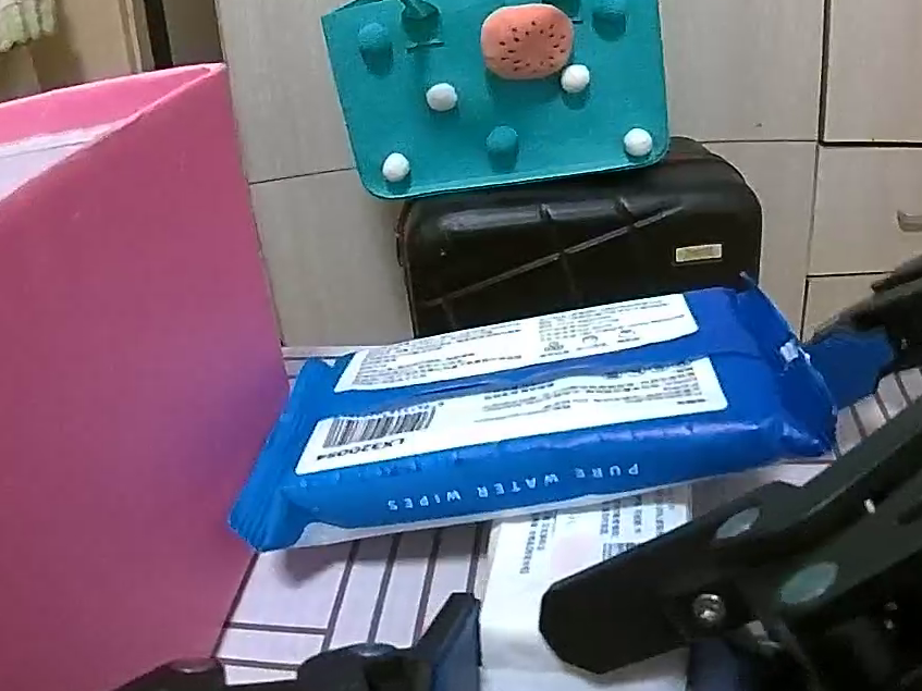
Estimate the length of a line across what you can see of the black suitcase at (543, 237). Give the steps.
Physical size ~ 34.2 cm
Endpoints: (400, 261), (759, 203)
Size in the image = sqrt((759 - 400)**2 + (261 - 203)**2) = 364 px
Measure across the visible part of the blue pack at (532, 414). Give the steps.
Physical size ~ 12.1 cm
Endpoints: (255, 466), (811, 363)
Size in the image = sqrt((811 - 255)**2 + (466 - 363)**2) = 565 px
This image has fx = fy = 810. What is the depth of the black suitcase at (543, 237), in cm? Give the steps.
Depth = focal length * physical size / size in the image = 810 * 34.2 / 364 = 76.1 cm
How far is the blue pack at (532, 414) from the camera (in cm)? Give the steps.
Depth = focal length * physical size / size in the image = 810 * 12.1 / 565 = 17.3 cm
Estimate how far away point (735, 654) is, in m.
0.111
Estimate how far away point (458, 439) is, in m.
0.160
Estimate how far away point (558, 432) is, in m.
0.157
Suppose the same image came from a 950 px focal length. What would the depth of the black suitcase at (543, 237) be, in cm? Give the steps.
Depth = focal length * physical size / size in the image = 950 * 34.2 / 364 = 89.3 cm
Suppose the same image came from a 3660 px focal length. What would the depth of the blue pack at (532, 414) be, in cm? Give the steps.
Depth = focal length * physical size / size in the image = 3660 * 12.1 / 565 = 78.4 cm
